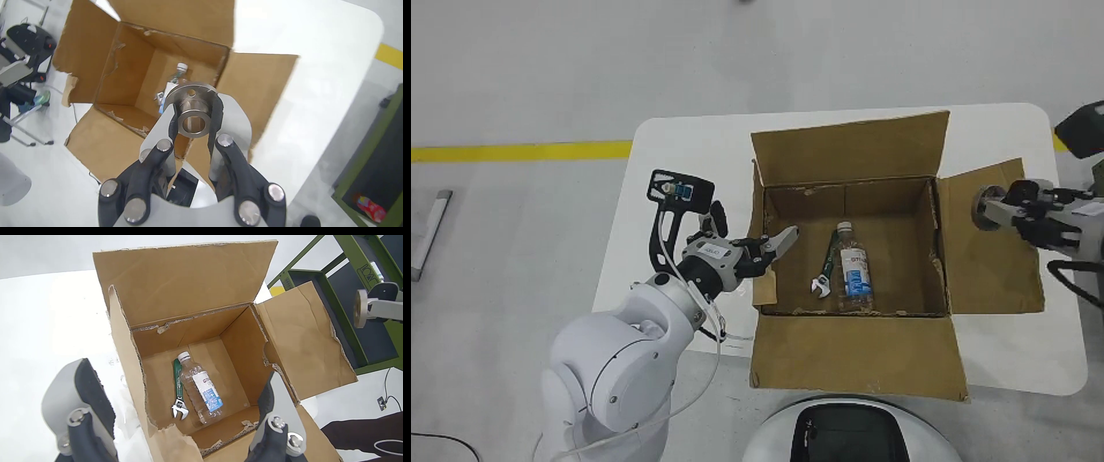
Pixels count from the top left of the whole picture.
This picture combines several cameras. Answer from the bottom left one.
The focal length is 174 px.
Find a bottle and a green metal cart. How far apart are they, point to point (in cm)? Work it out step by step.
Bottle: pixel (202, 393), depth ≈ 39.7 cm
Green metal cart: pixel (355, 262), depth ≈ 64.4 cm
Difference across the image ≈ 81.9 cm
Depth difference = 64.4 - 39.7 = 24.7 cm
Straight-line distance = √(difference across the image² + depth difference²) = √(81.9² + 24.7²) = 85.5 cm
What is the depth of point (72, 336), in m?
0.418
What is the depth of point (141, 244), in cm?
131.0
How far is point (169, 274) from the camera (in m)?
0.244
